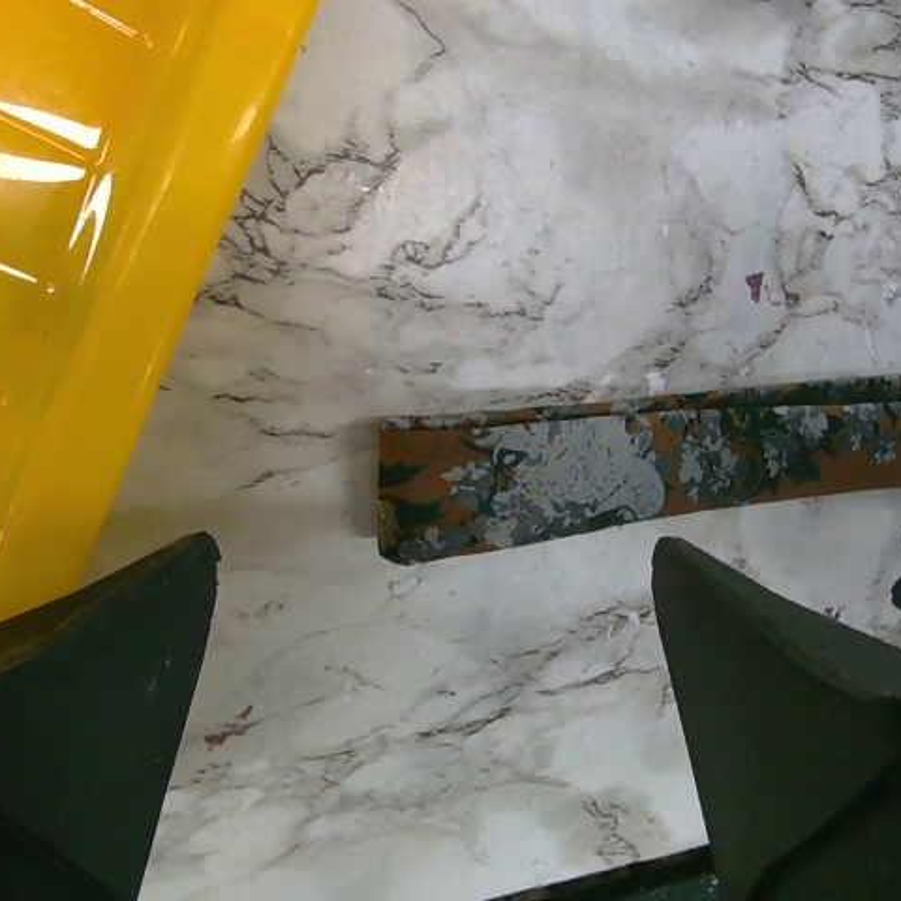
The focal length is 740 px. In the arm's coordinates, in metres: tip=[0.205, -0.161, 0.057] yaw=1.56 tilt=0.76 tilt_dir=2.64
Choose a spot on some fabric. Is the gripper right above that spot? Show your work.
Fabric: pixel (473, 483)
Where the gripper would land: (382, 510)
Offset right in the picture ~ 0.022 m
Offset up in the picture ~ 0.005 m
Picture right, in the arm's axes = (cos(yaw), sin(yaw)) = (cos(1.56), sin(1.56)) = (0.011, 1.000)
Picture up, in the arm's axes = (-sin(yaw), cos(yaw)) = (-1.000, 0.011)
Move = offset right * picture right + offset up * picture up = 0.022 * (0.011, 1.000) + 0.005 * (-1.000, 0.011) = (-0.005, 0.022) m
Target = tip + move = (0.205, -0.161) + (-0.005, 0.022) = (0.200, -0.139) m
Distance to move = sqrt((-0.005)**2 + 0.022**2) = 0.023 m
Lined up (within 0.02 m)? 0.023 >= 0.02, so no
